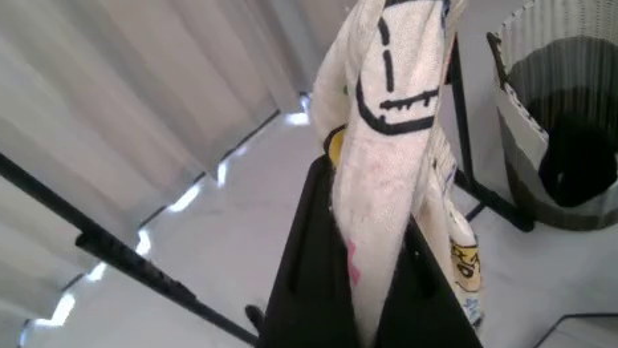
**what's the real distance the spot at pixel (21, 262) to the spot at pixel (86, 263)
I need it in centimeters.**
About 21.2 centimeters, straight-line.

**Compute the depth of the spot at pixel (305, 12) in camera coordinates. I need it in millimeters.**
That's 1359 millimeters.

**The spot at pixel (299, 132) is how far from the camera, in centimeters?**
About 161.2 centimeters.

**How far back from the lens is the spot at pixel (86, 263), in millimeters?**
The spot at pixel (86, 263) sits about 1456 millimeters away.

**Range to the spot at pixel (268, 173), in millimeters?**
About 1555 millimeters from the camera.

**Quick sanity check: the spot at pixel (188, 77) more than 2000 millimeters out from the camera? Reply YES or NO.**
NO

